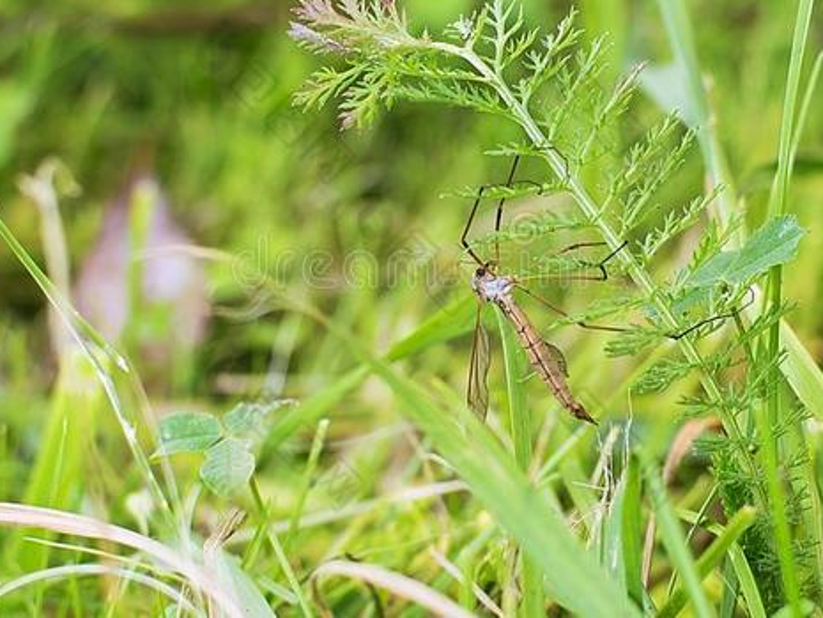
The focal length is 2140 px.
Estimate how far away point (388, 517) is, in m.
0.248
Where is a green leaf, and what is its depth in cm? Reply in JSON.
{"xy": [753, 255], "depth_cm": 20.0}
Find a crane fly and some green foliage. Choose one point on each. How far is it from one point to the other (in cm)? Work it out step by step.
Crane fly: at (521, 321), depth ≈ 22.0 cm
Green foliage: at (625, 204), depth ≈ 20.7 cm
Difference across the image ≈ 1.5 cm
Depth difference = 22.0 - 20.7 = 1.3 cm
Distance = √(difference across the image² + depth difference²) = √(1.5² + 1.3²) = 2.0 cm
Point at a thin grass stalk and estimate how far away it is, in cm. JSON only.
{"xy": [64, 312], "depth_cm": 22.1}
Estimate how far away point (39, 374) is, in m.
0.316
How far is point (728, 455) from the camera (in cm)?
20.2
